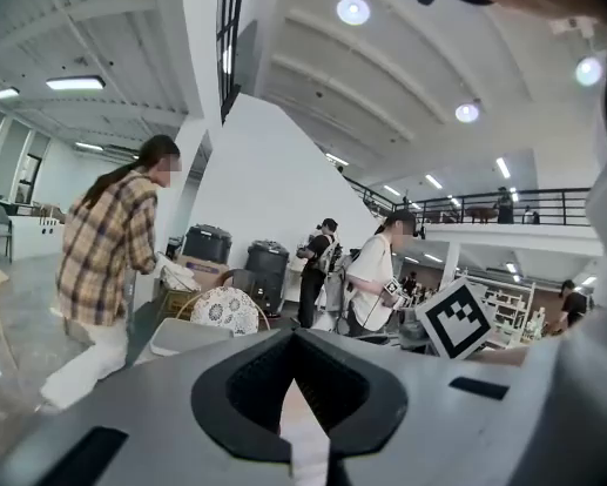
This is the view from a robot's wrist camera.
- estimated depth of the spot at [422, 127]: 4.58 meters.
- the tray at [186, 333] depth estimate: 0.57 meters.
- camera range to the spot at [200, 92]: 1.24 meters.
- the spot at [200, 223] distance from viewpoint: 2.44 meters.
- the spot at [278, 309] depth value: 2.52 meters.
- nearer the camera, the spot at [329, 108] or the spot at [213, 191]: The spot at [213, 191].
- depth of the spot at [280, 211]: 2.86 meters.
